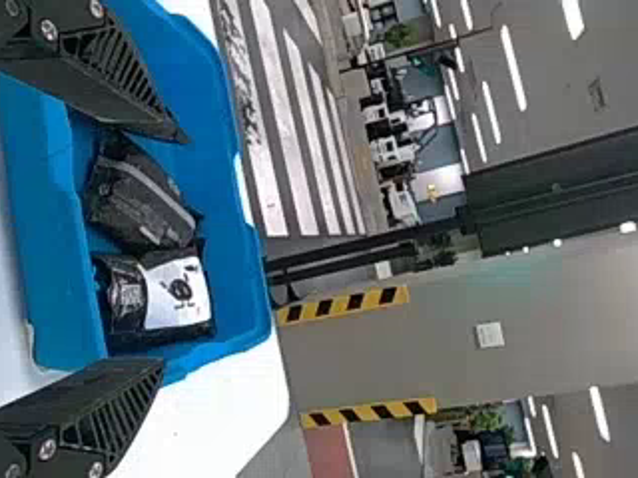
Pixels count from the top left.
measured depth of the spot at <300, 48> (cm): 484
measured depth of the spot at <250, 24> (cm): 331
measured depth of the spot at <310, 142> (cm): 417
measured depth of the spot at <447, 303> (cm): 236
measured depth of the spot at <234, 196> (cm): 46
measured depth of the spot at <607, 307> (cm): 215
